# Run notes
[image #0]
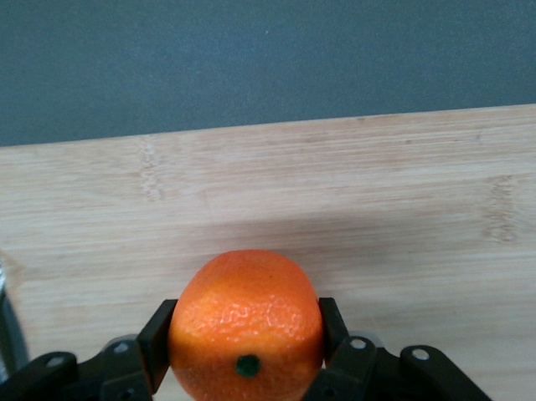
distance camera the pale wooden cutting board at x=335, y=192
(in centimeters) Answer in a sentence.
Looking through the camera, the pale wooden cutting board at x=335, y=192 is about 17.0 cm away.

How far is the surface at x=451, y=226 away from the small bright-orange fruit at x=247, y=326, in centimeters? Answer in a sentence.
The actual distance between the surface at x=451, y=226 and the small bright-orange fruit at x=247, y=326 is close to 12.2 cm.

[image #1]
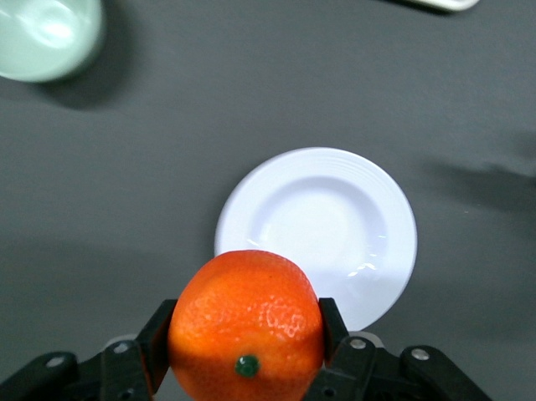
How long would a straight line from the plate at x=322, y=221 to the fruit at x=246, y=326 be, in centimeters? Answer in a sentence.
The plate at x=322, y=221 and the fruit at x=246, y=326 sit about 27.7 cm from each other.

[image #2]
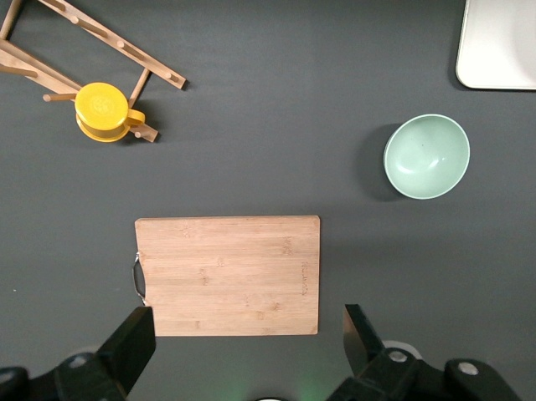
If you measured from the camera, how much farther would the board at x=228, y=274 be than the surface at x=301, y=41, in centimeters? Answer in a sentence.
Depth-wise, the board at x=228, y=274 exceeds the surface at x=301, y=41 by 8.2 cm.

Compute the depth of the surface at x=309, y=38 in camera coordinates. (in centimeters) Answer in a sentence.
In camera coordinates, the surface at x=309, y=38 has a depth of 51.8 cm.

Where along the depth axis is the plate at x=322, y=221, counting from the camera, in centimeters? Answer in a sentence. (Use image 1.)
From the lens, the plate at x=322, y=221 is about 38.3 cm away.

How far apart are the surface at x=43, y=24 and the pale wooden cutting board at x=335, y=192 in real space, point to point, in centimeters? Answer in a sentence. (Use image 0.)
The surface at x=43, y=24 and the pale wooden cutting board at x=335, y=192 sit about 17.9 cm from each other.

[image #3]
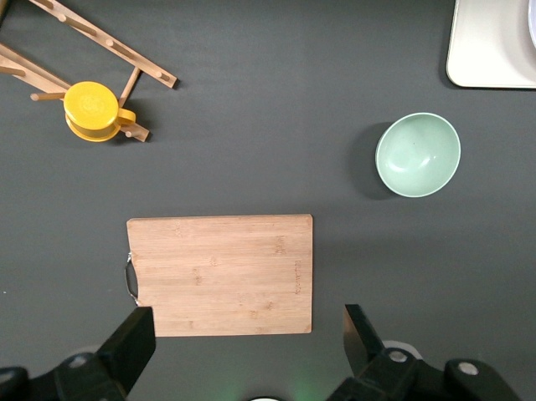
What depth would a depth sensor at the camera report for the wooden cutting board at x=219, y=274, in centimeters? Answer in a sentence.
The distance from the camera to the wooden cutting board at x=219, y=274 is 60.0 cm.

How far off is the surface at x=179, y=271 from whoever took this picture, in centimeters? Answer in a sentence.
From the lens, the surface at x=179, y=271 is about 59.8 cm away.

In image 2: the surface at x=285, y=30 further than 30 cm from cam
yep

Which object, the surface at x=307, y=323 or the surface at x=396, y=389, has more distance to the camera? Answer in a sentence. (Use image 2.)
Comparing the surface at x=307, y=323 with the surface at x=396, y=389, the object at greater depth is the surface at x=307, y=323.

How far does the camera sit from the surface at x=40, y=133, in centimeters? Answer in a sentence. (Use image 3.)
The camera is separated from the surface at x=40, y=133 by 54.8 cm.

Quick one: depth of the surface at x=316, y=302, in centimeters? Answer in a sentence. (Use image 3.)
Measured from the camera, the surface at x=316, y=302 is 62.9 cm away.

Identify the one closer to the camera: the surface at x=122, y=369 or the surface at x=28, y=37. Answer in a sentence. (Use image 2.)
Between the surface at x=122, y=369 and the surface at x=28, y=37, the lens is nearest to the surface at x=122, y=369.

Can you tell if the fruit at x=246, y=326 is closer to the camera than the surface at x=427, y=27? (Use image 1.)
yep

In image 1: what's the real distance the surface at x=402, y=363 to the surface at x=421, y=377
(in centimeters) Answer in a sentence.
The distance from the surface at x=402, y=363 to the surface at x=421, y=377 is 1.2 cm.

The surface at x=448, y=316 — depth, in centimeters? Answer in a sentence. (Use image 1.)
Looking through the camera, the surface at x=448, y=316 is about 41.9 cm away.

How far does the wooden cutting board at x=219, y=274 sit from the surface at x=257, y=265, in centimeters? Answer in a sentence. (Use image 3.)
The distance separating the surface at x=257, y=265 and the wooden cutting board at x=219, y=274 is roughly 7.2 cm.

